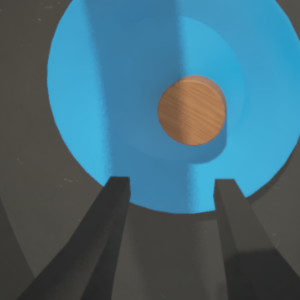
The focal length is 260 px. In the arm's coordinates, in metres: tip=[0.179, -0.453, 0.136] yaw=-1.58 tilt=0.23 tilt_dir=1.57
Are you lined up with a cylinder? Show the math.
Cylinder: pixel (192, 110)
Going straight down, the gripper lands at: (205, 112)
Gap right in the picture ≈ -0.008 m
Gap up in the picture ≈ 0.001 m
Picture right, in the arm's axes = (cos(yaw), sin(yaw)) = (cos(-1.58), sin(-1.58)) = (-0.009, -1.000)
Picture up, in the arm's axes = (-sin(yaw), cos(yaw)) = (1.000, -0.009)
Move = gap right · picture right + gap up · picture up = -0.008 · (-0.009, -1.000) + 0.001 · (1.000, -0.009) = (0.001, 0.008) m
Target = tip + move = (0.179, -0.453) + (0.001, 0.008) = (0.180, -0.445) m
Length of the move = √(0.001² + 0.008²) = 0.008 m
Lined up (within 0.02 m)? 0.008 < 0.02, so yes
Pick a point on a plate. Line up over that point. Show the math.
Plate: pixel (159, 45)
Going straight down, the gripper lands at: (205, 112)
Gap right in the picture ≈ -0.039 m
Gap up in the picture ≈ 0.044 m
Picture right, in the arm's axes = (cos(yaw), sin(yaw)) = (cos(-1.58), sin(-1.58)) = (-0.009, -1.000)
Picture up, in the arm's axes = (-sin(yaw), cos(yaw)) = (1.000, -0.009)
Move = gap right · picture right + gap up · picture up = -0.039 · (-0.009, -1.000) + 0.044 · (1.000, -0.009) = (0.044, 0.039) m
Target = tip + move = (0.179, -0.453) + (0.044, 0.039) = (0.223, -0.414) m
Length of the move = √(0.044² + 0.039²) = 0.059 m
Lined up to begin with (within 0.02 m)? 0.059 ≥ 0.02, so no
